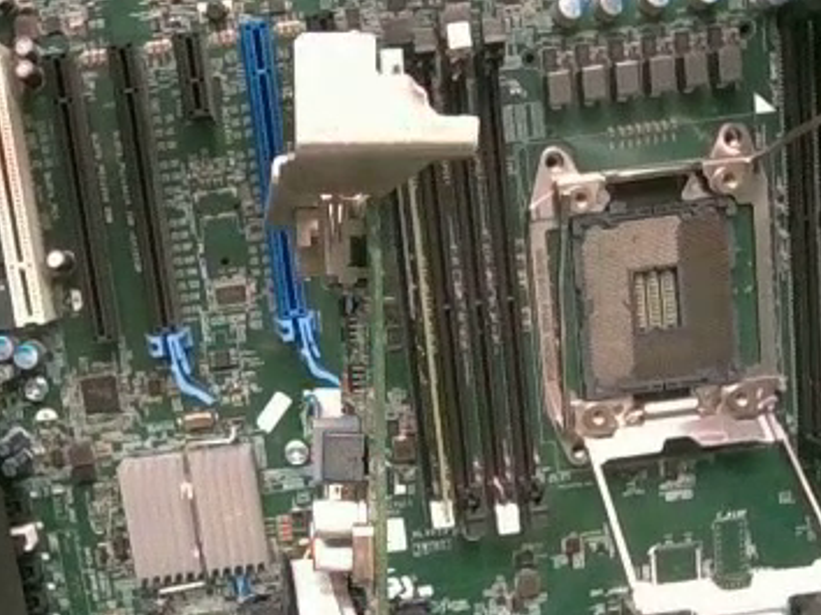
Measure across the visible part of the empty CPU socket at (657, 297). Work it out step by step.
Actual size ≈ 5.9 cm
Edges: (650, 207), (666, 390)
Size in pixels = sqrt((666 - 650)^2 + (390 - 207)^2) = 184 px
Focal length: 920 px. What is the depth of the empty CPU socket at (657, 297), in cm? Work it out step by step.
Depth = focal length * actual size / size in pixels = 920 * 5.9 / 184 = 29.5 cm
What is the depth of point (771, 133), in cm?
28.5
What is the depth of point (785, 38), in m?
0.278
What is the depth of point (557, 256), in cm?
29.0
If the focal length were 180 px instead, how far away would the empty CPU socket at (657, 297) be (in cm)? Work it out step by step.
Depth = focal length * actual size / size in pixels = 180 * 5.9 / 184 = 5.8 cm
